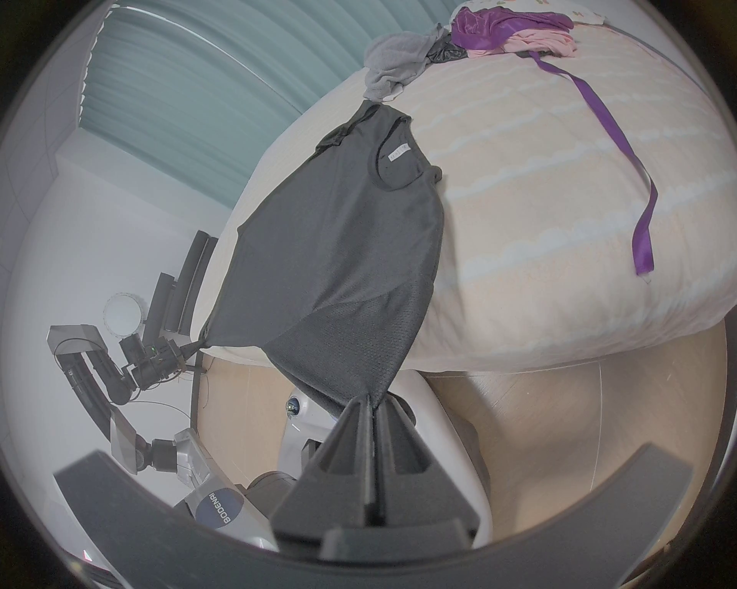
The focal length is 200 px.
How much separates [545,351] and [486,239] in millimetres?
100

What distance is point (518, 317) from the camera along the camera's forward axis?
0.117 meters

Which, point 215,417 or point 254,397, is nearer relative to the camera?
point 254,397

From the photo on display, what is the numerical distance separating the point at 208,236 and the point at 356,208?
8.670 feet

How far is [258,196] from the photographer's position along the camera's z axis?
2.120 ft

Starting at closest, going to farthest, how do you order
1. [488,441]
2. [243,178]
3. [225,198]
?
1. [488,441]
2. [243,178]
3. [225,198]

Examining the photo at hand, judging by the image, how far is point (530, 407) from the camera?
13.51 inches

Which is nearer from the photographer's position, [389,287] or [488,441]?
[389,287]

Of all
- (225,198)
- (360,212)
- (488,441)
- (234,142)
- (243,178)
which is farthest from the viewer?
(225,198)

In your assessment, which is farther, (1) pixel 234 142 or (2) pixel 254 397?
(1) pixel 234 142

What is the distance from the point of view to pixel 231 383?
1309 millimetres

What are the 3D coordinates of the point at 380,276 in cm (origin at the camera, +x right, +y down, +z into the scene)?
(1.1, -1.5, 16.7)

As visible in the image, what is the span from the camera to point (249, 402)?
42.09 inches

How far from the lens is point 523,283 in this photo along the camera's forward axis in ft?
0.375

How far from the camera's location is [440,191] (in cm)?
17.5

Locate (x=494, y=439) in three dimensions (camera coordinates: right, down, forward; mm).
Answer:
(304, 348, 362)

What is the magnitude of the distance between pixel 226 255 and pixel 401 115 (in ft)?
2.366

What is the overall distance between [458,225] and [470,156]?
92mm

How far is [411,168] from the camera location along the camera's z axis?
190mm

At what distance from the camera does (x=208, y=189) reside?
71.72 inches

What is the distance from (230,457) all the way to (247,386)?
0.657m

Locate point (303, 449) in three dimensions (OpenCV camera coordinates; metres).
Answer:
(-0.158, 0.383, 0.399)

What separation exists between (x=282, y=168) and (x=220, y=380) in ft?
5.978
